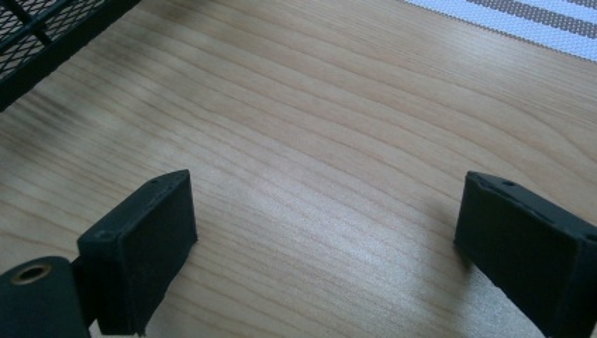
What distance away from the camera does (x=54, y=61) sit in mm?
90

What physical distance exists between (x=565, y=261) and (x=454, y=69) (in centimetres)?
9.7

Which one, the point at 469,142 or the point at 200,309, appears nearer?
the point at 200,309

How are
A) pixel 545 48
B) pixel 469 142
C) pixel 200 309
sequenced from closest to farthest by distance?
pixel 200 309, pixel 469 142, pixel 545 48

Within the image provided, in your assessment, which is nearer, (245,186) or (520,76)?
(245,186)

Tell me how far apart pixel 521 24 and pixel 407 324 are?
14.5 cm

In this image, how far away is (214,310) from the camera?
9.0 cm

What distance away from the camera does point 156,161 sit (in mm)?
112

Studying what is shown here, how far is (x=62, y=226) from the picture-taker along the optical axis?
0.10 metres

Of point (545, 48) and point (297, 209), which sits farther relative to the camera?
point (545, 48)

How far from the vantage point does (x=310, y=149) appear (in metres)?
0.11

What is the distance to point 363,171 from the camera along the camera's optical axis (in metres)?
0.11

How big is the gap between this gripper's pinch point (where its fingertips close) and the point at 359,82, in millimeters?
48

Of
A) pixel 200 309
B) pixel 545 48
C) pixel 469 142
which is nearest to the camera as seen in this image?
pixel 200 309

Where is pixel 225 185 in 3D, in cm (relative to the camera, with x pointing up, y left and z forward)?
(-0.6, 2.5, 10.8)

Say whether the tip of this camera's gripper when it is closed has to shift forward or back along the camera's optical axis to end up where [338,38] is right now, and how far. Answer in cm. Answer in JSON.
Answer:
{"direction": "forward", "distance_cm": 2.6}

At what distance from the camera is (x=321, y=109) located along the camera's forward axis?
0.12 meters

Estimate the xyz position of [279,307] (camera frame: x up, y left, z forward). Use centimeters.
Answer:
(-4.1, 0.5, 9.0)

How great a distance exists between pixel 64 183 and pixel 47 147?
0.02 m

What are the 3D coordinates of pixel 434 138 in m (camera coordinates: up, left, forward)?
(0.011, -0.052, 0.116)

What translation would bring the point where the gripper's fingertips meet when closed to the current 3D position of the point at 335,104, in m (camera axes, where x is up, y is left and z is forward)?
(0.032, -0.006, 0.010)

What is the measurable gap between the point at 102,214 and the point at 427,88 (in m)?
0.13

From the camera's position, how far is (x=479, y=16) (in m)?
0.14

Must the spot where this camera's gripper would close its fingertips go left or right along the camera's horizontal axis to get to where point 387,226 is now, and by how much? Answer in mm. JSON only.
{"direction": "right", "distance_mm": 21}

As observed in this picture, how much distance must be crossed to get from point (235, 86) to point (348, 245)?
7.8 centimetres

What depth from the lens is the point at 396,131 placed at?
0.12 m
